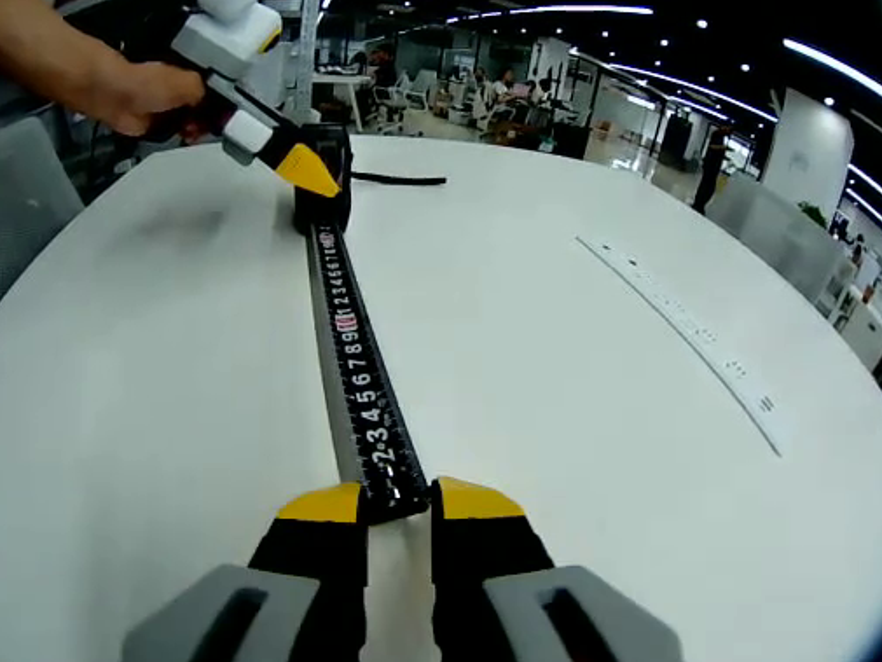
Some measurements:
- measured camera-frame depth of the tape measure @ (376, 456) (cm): 12.5
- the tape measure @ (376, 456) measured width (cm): 2.9
